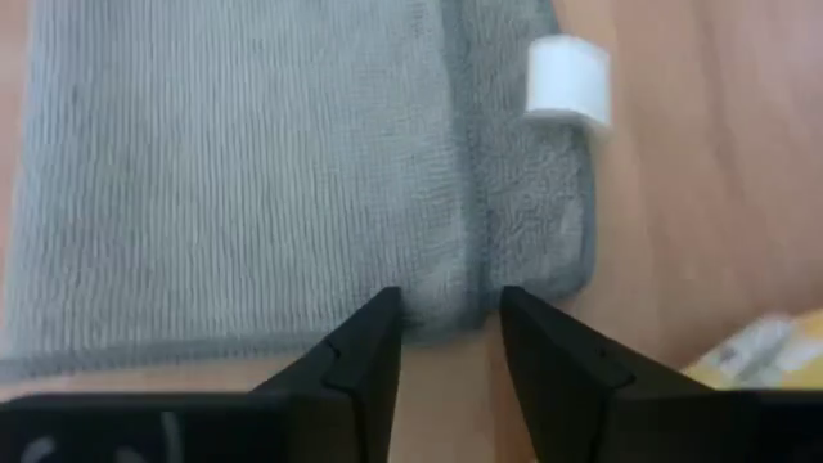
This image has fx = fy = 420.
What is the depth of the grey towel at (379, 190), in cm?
11.3
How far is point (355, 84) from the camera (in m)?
0.12
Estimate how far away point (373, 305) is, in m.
0.09
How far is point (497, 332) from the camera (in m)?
0.11
